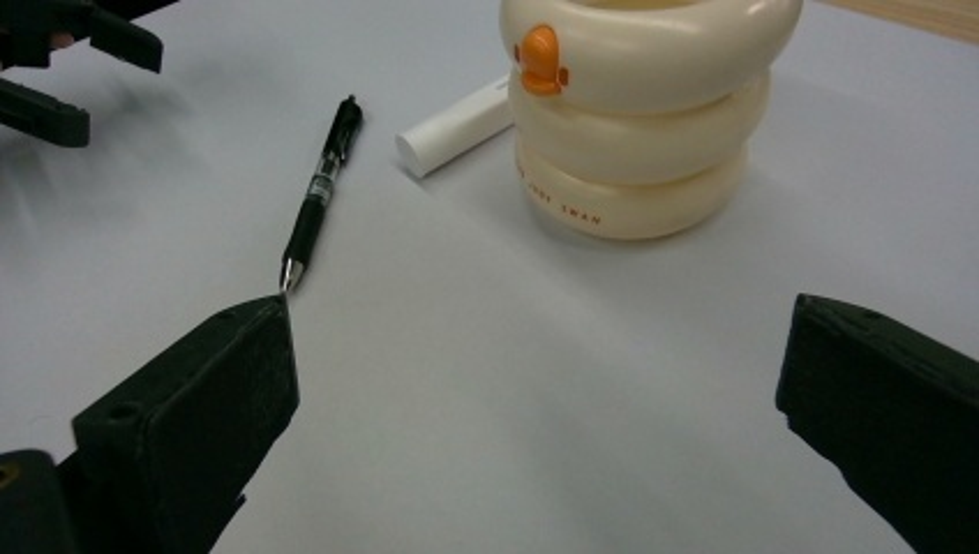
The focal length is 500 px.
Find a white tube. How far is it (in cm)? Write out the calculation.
Position in the image: (474, 118)
Endpoints: (448, 107), (470, 147)
Apparent size = √((470 - 448)² + (147 - 107)²) = 46 px
Real size ≈ 2.4 cm
Depth = focal length · real size / apparent size = 500 · 2.4 / 46 = 26.1 cm
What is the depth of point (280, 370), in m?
0.084
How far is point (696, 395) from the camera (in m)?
0.180
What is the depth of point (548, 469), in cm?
17.1
